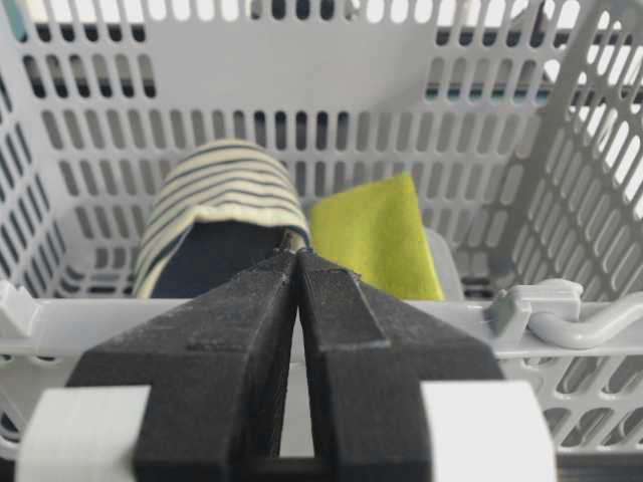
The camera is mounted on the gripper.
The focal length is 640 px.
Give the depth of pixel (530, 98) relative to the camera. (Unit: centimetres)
46.5 cm
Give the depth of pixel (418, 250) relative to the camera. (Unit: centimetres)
40.8 cm
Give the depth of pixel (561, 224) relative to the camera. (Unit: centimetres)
45.1 cm
